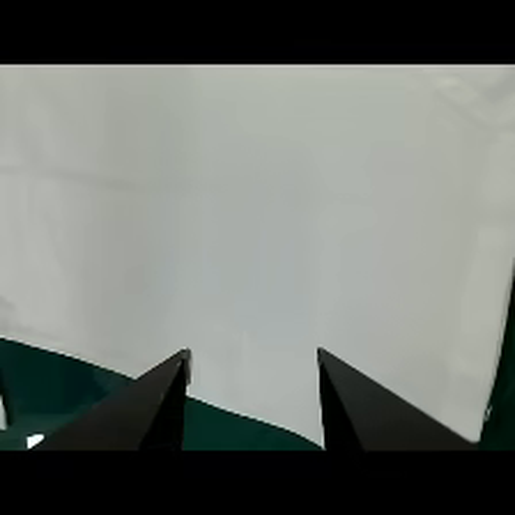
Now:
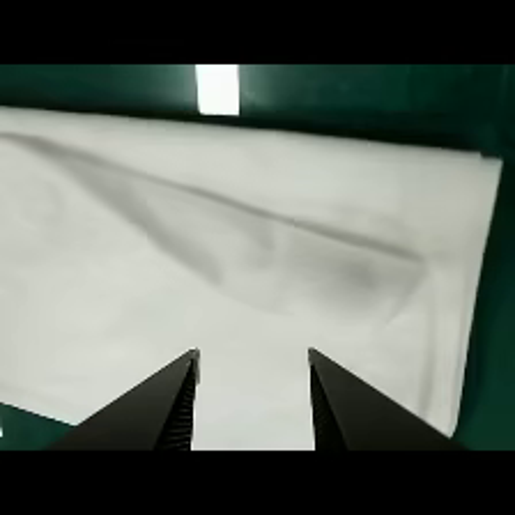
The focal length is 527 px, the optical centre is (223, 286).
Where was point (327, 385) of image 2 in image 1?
on the gripper
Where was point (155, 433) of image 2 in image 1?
on the gripper
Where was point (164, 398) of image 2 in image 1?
on the gripper
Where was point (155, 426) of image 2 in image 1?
on the gripper
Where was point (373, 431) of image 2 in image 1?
on the gripper
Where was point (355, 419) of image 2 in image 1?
on the gripper
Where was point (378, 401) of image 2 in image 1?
on the gripper
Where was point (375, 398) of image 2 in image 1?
on the gripper
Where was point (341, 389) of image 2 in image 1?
on the gripper
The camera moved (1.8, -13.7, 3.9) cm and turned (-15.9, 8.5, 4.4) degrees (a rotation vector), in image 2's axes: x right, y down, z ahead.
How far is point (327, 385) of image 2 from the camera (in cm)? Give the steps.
In image 1: it moves with the camera, so can't triangulate
Depth: about 15.0 cm
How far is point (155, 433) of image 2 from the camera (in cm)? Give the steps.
In image 1: it moves with the camera, so can't triangulate
Depth: about 11.2 cm
